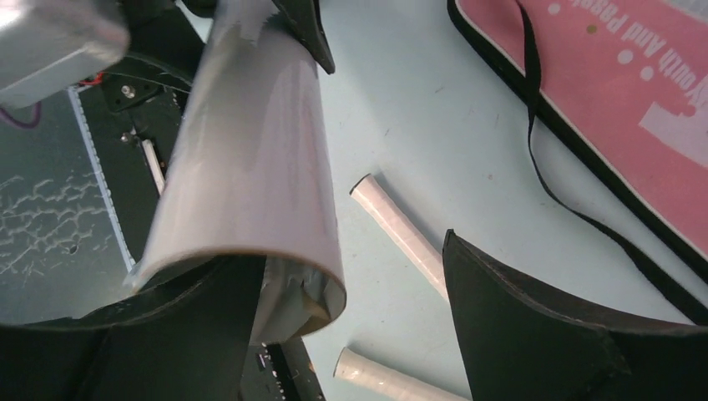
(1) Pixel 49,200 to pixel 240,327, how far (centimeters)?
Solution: 46.6 cm
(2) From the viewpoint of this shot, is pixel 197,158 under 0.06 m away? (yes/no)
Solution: No
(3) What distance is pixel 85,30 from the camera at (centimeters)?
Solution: 8.0 cm
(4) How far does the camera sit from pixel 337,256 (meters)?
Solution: 0.119 m
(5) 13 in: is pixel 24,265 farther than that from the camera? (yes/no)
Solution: Yes
